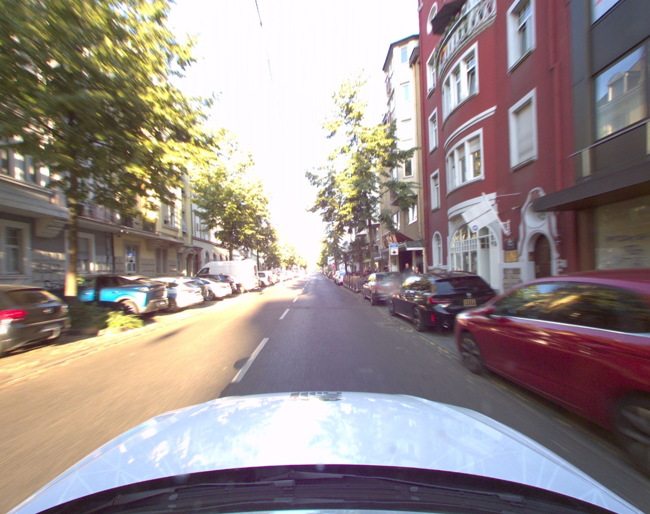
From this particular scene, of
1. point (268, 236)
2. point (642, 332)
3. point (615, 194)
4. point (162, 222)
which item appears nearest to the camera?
point (642, 332)

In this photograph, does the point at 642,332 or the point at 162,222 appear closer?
the point at 642,332

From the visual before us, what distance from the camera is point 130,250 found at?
63.0 ft

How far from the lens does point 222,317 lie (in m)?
11.7

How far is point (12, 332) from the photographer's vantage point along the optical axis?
234 inches

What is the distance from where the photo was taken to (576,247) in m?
9.50

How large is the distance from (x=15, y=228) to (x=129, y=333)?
28.8ft

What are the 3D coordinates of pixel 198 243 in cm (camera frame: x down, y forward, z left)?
(-135, 3282, 1336)

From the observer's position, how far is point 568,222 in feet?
31.9

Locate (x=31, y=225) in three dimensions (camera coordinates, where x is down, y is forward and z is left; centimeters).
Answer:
(-134, 1336, 1282)

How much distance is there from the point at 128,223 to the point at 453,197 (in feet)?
61.7

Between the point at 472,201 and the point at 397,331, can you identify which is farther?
the point at 472,201

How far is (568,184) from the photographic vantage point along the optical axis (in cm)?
970

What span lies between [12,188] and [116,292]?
621 cm

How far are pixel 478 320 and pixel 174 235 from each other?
2573 centimetres

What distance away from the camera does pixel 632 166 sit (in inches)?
256

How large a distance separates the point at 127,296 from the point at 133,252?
10132 mm

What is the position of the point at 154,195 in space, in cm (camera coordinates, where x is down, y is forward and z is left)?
(-214, 1114, 609)

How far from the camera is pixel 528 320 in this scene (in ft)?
11.8

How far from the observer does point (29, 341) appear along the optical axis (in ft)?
20.2

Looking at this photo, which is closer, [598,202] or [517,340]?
[517,340]

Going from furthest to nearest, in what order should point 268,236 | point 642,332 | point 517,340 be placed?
point 268,236 > point 517,340 > point 642,332

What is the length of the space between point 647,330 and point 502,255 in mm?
11600
